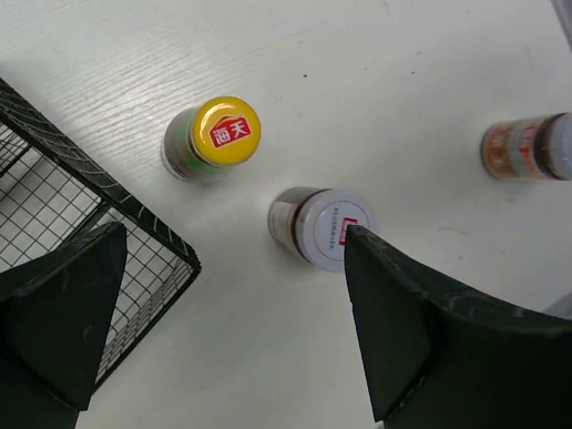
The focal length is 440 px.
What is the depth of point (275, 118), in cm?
40.6
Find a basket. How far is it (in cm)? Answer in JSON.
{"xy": [33, 191], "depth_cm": 36.0}
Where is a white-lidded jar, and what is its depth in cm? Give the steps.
Location: (309, 218)
Edge pixels: (296, 255), (339, 189)
Span in the image = sqrt((339 - 296)^2 + (255 - 189)^2) = 79 px
Physical span ≈ 6.1 cm
Depth = focal length * physical span / span in the image = 440 * 6.1 / 79 = 34.0 cm
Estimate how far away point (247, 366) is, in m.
0.403
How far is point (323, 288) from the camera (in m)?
0.418
